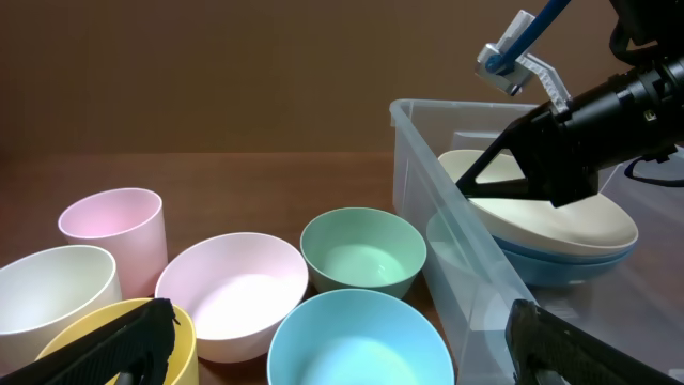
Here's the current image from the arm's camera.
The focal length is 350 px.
### Estimate the straight-line distance from the gripper tips to the blue bowl at (x=599, y=260). Answer in inches. No need to be exact. Format: JSON
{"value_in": 12}

